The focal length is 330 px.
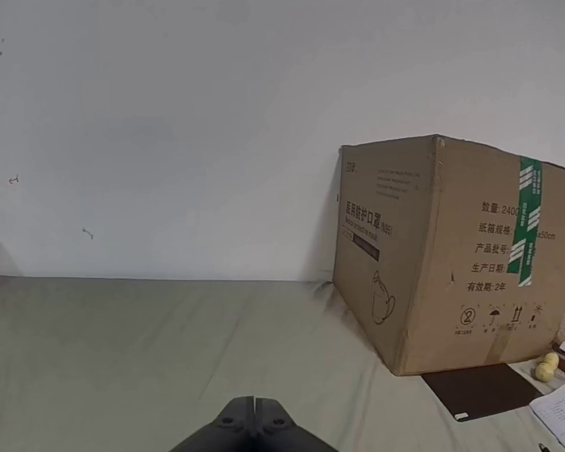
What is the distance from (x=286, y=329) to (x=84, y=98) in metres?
1.041

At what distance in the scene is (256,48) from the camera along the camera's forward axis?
1.038 metres

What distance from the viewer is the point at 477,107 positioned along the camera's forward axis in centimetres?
116.9

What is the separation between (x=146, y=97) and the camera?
102.0cm

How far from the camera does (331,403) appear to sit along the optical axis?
0.531 m

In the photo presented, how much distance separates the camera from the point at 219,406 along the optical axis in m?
0.501

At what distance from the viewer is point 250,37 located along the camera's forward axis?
3.370 ft

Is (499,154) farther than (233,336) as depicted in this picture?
No

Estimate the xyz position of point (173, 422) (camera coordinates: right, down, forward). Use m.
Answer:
(-0.174, 0.318, 0.447)

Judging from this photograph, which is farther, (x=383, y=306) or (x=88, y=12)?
(x=88, y=12)

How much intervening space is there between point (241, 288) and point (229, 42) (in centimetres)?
85.1

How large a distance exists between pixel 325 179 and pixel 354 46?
508 mm

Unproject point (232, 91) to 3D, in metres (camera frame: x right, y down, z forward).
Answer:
(-0.162, -0.464, 1.058)

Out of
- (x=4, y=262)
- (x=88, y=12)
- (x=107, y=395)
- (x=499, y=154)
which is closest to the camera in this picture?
(x=107, y=395)

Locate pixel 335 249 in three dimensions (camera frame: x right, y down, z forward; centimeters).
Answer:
(19.8, 8.7, 121.2)

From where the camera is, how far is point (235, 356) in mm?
666

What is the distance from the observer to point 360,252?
92.7 centimetres

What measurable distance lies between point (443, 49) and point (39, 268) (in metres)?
1.832

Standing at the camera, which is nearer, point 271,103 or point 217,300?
point 217,300

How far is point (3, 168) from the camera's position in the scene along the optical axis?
97.0 centimetres

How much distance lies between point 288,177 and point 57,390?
36.95 inches

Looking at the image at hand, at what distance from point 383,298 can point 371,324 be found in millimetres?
103

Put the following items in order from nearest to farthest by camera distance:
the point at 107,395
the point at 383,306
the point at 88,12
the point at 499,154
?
the point at 107,395 < the point at 499,154 < the point at 383,306 < the point at 88,12
